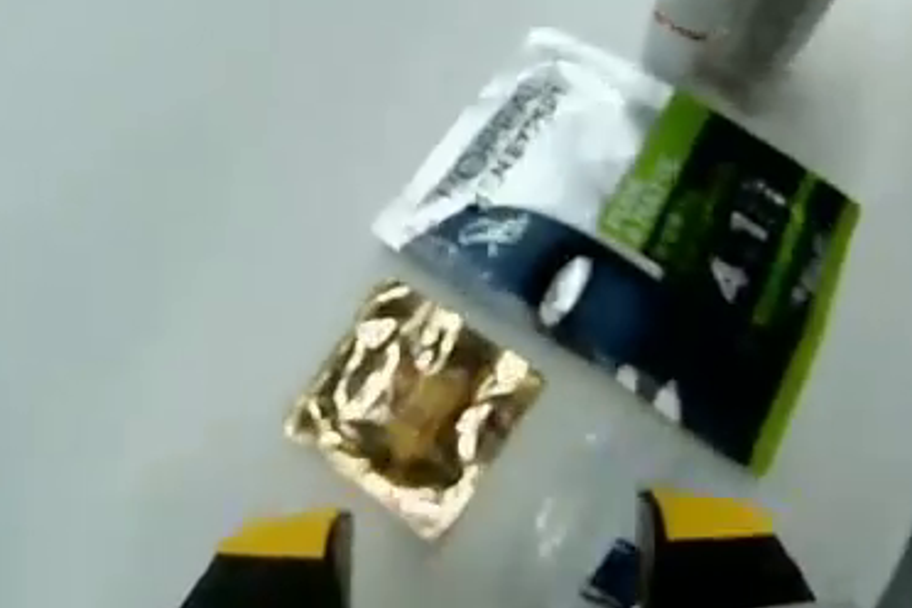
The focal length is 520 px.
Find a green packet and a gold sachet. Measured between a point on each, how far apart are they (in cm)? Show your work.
Green packet: at (589, 199), depth ≈ 18.0 cm
Gold sachet: at (415, 403), depth ≈ 15.8 cm
Difference across the image ≈ 8.8 cm
Depth difference = 18.0 - 15.8 = 2.2 cm
Distance = sqrt(difference across the image^2 + depth difference^2) = sqrt(8.8^2 + 2.2^2) = 9.1 cm
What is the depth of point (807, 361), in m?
0.160
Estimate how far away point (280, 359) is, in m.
0.164
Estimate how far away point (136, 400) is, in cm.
15.7
